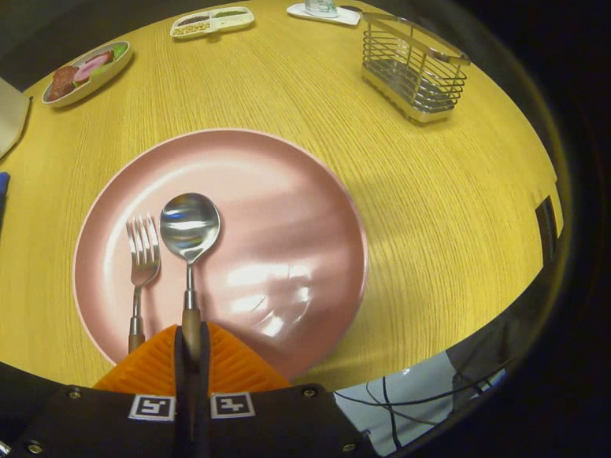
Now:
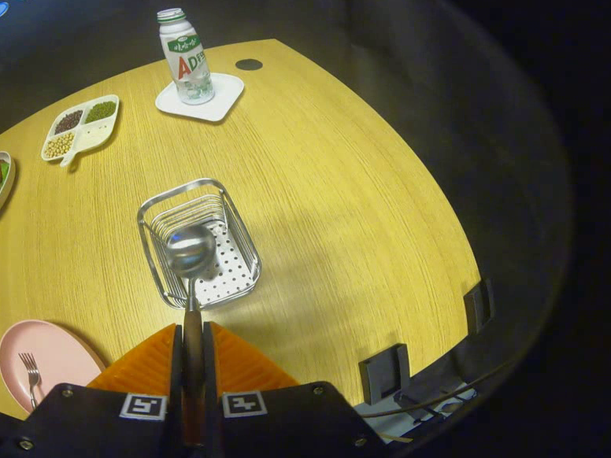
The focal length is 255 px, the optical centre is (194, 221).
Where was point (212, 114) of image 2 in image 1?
[346, 21]
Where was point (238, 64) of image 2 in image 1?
[340, 5]
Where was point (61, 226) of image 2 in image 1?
[217, 72]
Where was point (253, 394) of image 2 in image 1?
on the gripper
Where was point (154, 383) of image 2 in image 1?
on the gripper
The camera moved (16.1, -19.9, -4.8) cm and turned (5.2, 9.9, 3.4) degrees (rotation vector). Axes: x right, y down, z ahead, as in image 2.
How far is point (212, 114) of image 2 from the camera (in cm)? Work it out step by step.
Same point in image 1: (346, 21)
Lens distortion: too large to triangulate
Depth by eye ≈ 34.7 cm
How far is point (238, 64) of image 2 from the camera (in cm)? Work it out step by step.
Same point in image 1: (340, 5)
Lens distortion: too large to triangulate
Depth by eye ≈ 41.3 cm
